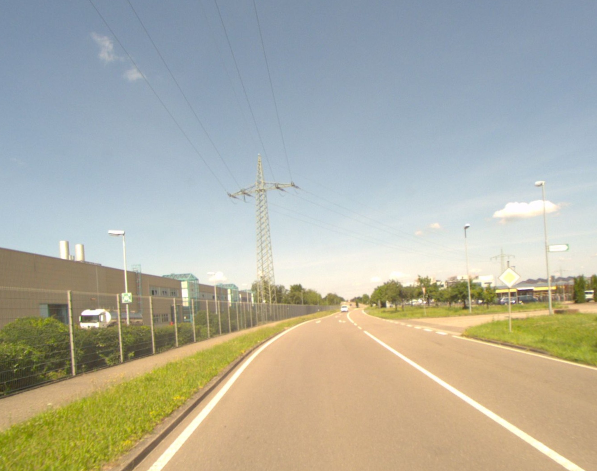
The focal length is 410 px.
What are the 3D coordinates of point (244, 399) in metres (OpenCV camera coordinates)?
(-1.01, 3.03, 7.20)

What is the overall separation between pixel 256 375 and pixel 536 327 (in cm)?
1510

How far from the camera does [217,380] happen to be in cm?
863

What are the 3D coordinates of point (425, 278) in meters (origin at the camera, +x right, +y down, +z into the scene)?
(24.05, 8.23, 76.71)

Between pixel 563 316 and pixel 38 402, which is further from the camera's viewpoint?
pixel 563 316

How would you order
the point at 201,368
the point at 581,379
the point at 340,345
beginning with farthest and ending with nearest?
1. the point at 340,345
2. the point at 201,368
3. the point at 581,379

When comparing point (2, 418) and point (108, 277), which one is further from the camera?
point (108, 277)

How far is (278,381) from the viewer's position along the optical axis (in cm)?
887

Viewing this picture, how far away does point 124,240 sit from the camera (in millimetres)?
25865

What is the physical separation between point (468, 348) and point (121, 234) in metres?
21.3

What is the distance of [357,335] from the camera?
22.2 m

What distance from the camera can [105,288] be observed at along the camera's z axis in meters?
60.6

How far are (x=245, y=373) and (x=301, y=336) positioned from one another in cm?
1268

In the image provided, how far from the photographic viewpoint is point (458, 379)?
8.37 metres

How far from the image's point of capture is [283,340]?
19798 mm

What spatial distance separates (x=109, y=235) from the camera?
25903mm

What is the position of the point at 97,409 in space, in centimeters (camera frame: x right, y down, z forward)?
(-322, 277, 617)

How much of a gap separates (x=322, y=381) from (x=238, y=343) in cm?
886

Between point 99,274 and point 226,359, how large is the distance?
54.8 m

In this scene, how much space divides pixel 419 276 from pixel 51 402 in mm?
75046

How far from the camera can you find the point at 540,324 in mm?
19055

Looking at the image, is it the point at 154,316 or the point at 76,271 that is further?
the point at 76,271

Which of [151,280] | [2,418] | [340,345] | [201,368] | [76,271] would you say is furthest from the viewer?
[151,280]
